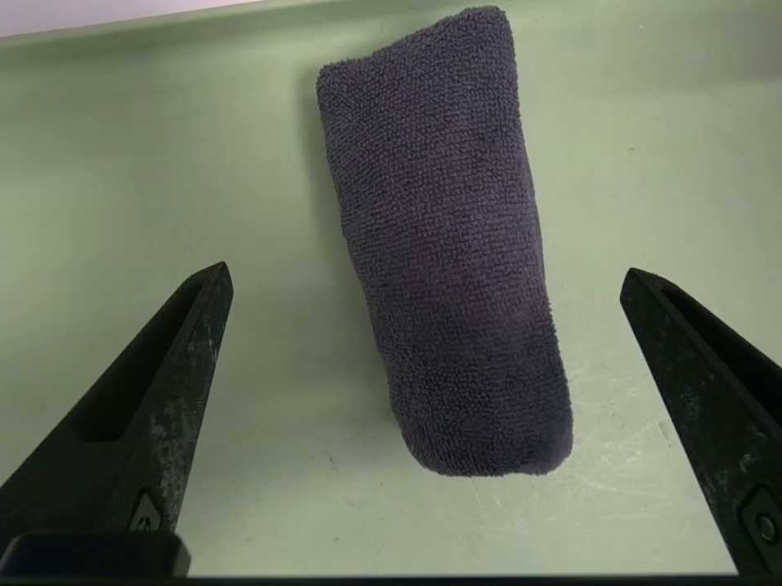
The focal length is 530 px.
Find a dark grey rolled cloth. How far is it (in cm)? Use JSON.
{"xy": [446, 243], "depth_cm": 12.7}
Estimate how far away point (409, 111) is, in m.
0.131
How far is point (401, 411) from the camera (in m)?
0.141
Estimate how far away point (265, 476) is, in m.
0.173
